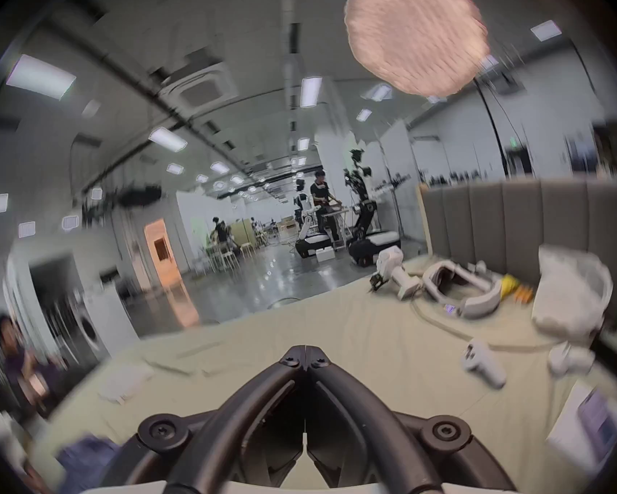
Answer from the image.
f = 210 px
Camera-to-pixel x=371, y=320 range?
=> Approximately 61 cm
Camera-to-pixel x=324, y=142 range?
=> Approximately 517 cm
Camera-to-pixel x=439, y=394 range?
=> Approximately 27 cm
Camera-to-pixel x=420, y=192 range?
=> Approximately 90 cm
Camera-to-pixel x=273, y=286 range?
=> Approximately 288 cm
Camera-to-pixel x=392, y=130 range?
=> Approximately 234 cm
